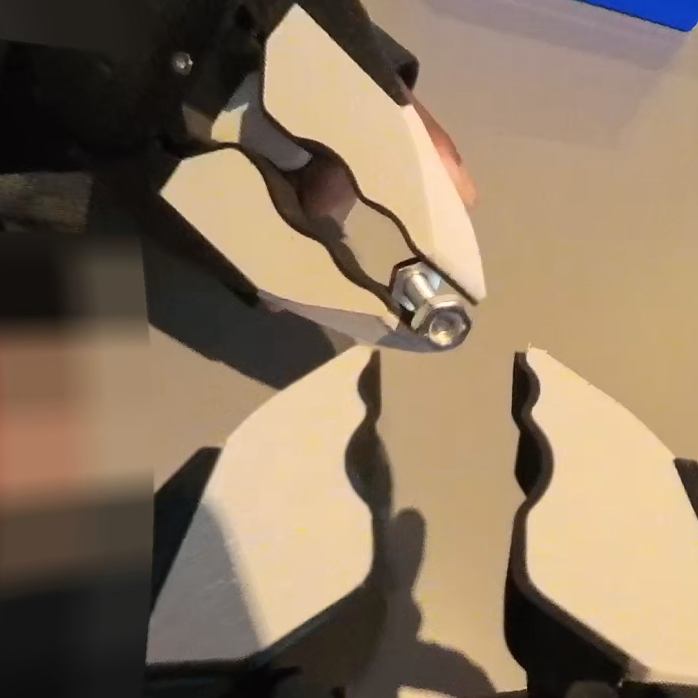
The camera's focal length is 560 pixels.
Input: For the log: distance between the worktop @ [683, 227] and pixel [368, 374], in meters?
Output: 0.338 meters
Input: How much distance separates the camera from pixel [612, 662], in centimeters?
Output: 5.6 centimeters
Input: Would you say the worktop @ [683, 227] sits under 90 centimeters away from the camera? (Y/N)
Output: Y
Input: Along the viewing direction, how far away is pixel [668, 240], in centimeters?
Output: 34.3 centimeters
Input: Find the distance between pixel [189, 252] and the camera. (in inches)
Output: 7.2 inches
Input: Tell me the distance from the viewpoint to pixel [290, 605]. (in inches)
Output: 2.7 inches
